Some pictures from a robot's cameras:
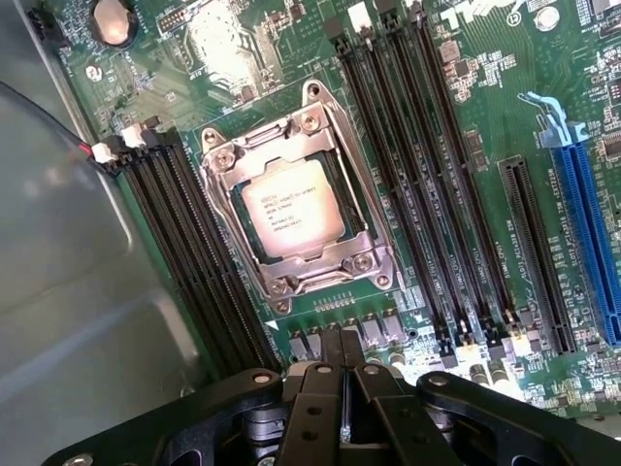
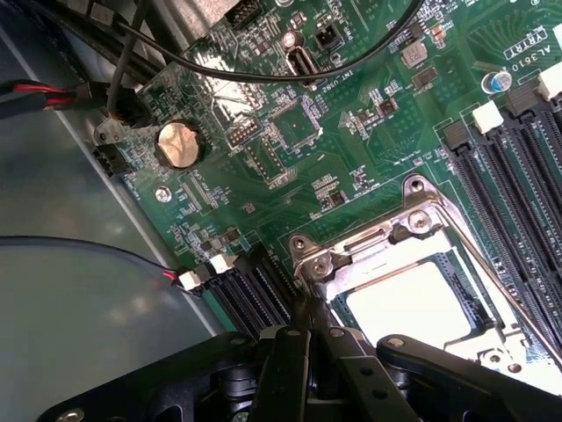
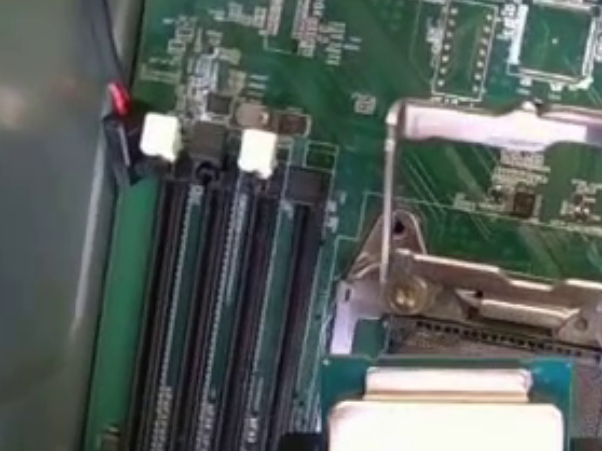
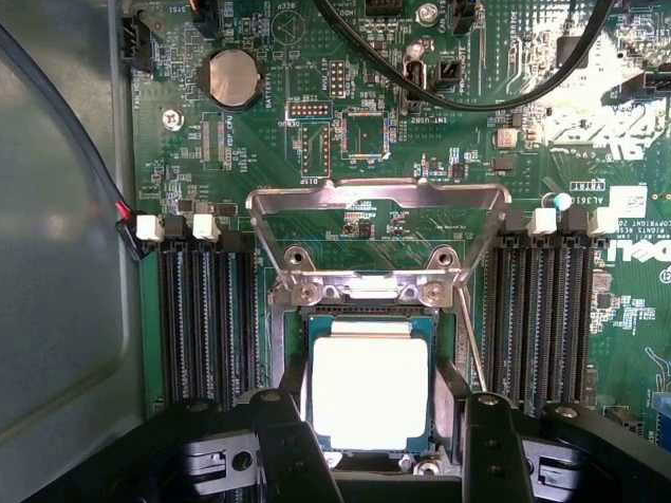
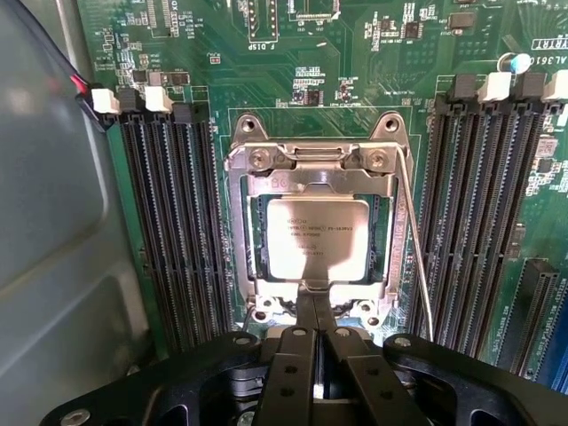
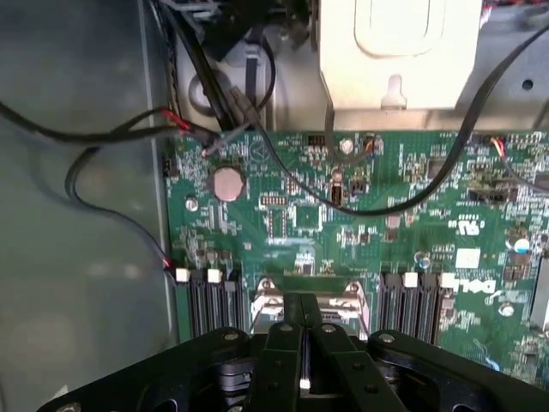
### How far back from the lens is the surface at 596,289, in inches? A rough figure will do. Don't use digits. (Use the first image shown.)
six inches

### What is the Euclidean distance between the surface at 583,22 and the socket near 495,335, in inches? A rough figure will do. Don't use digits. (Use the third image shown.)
three inches

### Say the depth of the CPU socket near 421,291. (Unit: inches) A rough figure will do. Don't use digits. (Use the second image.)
six inches

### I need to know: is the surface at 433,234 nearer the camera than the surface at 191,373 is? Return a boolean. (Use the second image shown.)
false

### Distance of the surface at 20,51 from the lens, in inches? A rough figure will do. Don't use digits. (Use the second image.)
six inches

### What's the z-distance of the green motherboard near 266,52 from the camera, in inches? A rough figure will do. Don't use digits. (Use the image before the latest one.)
five inches

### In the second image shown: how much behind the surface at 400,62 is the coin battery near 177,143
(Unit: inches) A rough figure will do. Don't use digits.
one inch

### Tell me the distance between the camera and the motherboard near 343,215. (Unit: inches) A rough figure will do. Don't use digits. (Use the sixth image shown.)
eight inches

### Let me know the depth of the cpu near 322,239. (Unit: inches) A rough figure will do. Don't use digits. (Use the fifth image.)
six inches

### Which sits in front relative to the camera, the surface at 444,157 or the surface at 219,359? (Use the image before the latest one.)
the surface at 219,359

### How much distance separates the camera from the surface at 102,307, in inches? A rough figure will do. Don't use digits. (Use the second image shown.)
five inches

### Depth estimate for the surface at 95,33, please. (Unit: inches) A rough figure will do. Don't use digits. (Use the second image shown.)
six inches

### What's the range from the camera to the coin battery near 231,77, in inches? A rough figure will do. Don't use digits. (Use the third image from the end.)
six inches

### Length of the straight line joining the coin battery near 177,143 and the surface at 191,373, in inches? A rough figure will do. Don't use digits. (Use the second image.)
four inches

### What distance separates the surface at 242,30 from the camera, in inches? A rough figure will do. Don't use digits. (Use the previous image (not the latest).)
five inches

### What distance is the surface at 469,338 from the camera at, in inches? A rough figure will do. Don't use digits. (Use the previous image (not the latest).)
seven inches

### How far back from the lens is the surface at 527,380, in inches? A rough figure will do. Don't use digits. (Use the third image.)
six inches

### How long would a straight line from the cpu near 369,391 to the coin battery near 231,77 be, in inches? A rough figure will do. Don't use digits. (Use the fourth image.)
five inches

